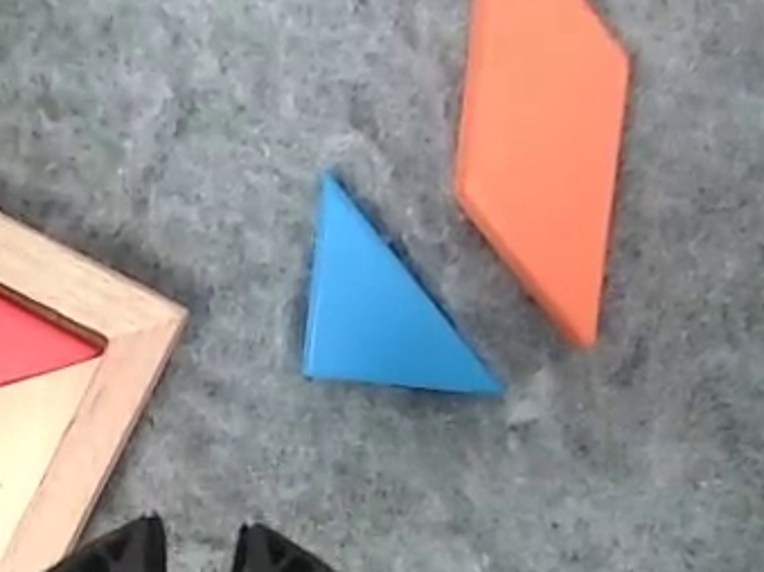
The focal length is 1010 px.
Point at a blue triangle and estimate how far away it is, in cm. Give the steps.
Location: (377, 327)
Endpoints: (304, 372), (417, 281)
Span in the image = sqrt((417 - 304)**2 + (372 - 281)**2) = 145 px
Actual span ~ 2.4 cm
Depth = focal length * actual span / span in the image = 1010 * 2.4 / 145 = 16.7 cm
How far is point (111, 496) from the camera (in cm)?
18.4
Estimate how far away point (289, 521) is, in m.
0.183
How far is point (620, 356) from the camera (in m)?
0.179
